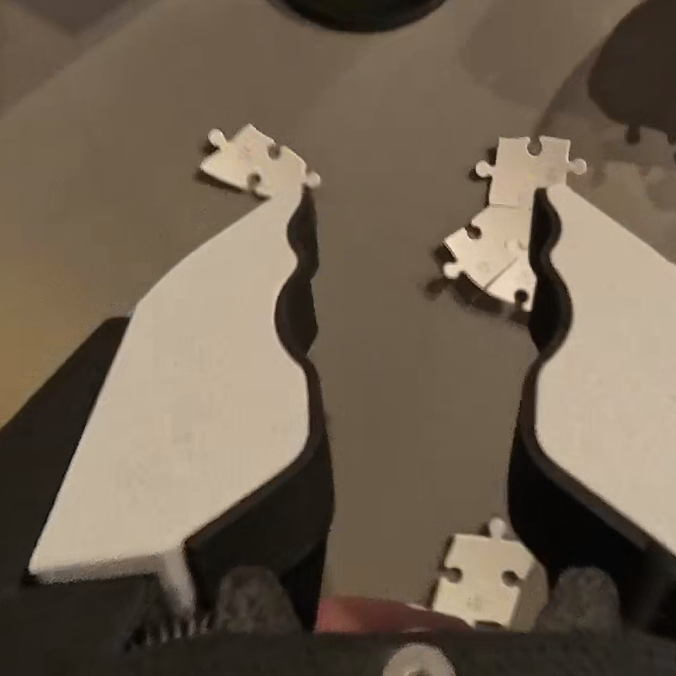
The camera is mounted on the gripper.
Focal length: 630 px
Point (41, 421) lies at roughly 0.08 metres from the camera.
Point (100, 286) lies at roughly 0.25 metres from the camera.
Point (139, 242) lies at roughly 0.25 metres from the camera.
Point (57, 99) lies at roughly 0.26 metres from the camera.
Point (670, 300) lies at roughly 0.09 metres from the camera.
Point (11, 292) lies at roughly 0.26 metres from the camera.
